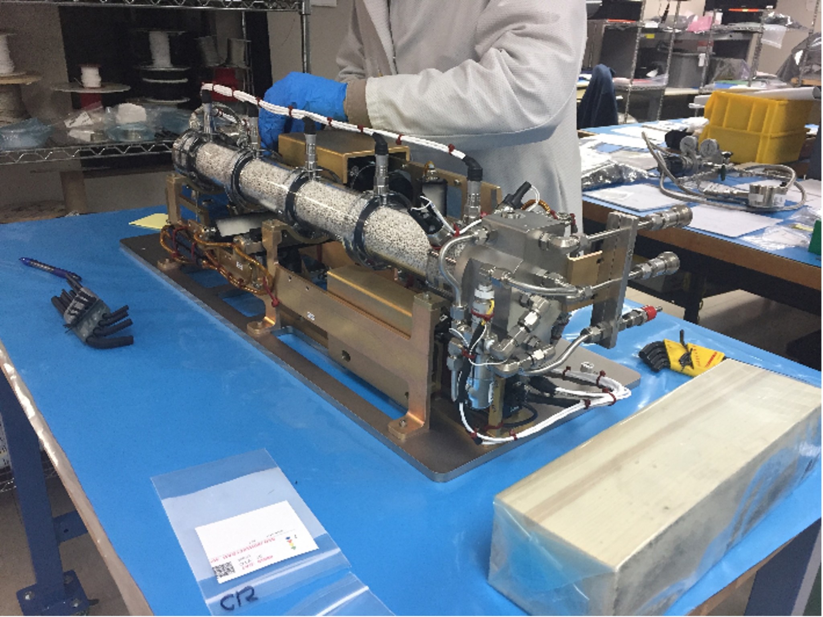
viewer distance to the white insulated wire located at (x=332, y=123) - 4.5 ft.
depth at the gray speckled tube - 4.3 ft.
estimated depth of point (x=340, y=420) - 4.1 ft.
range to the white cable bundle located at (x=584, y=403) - 4.1 ft.
